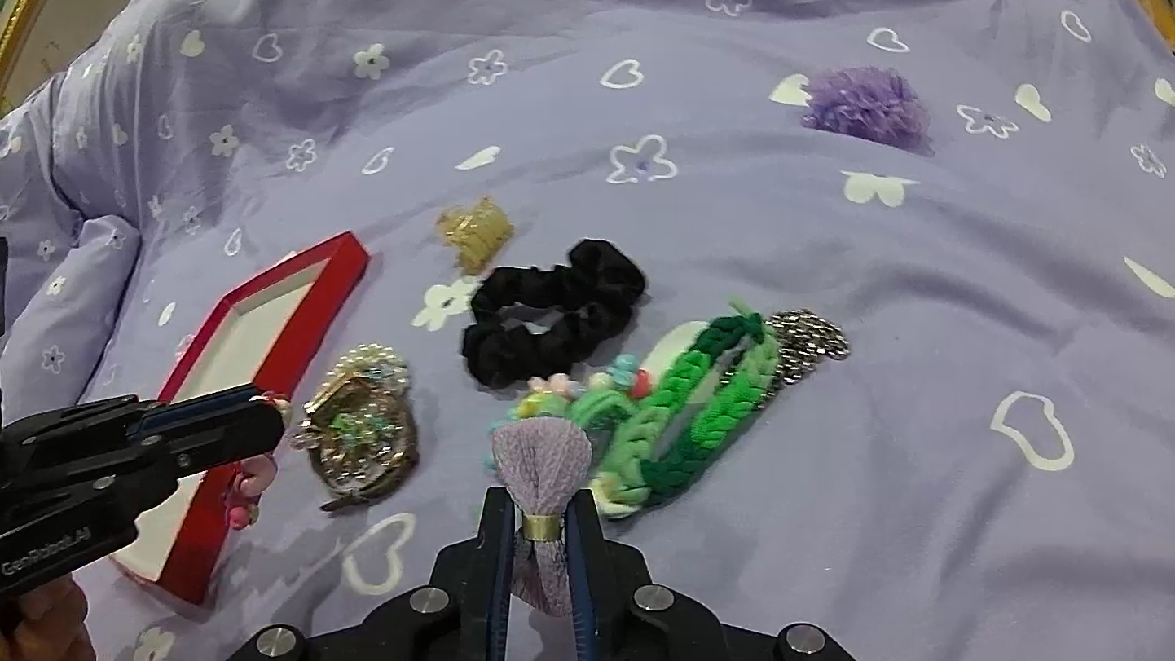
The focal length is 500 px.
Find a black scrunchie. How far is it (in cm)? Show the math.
Position in the image: (597, 290)
Endpoints: (462, 343), (645, 283)
Size in pixels = √((645 - 462)² + (343 - 283)²) = 193 px
Real size ≈ 8.6 cm
Distance = focal length × real size / size in pixels = 500 × 8.6 / 193 = 22.3 cm
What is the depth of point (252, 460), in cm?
16.5
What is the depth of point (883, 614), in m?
0.096
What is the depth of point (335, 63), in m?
0.455
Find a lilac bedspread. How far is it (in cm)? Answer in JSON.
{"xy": [574, 18], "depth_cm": 39.2}
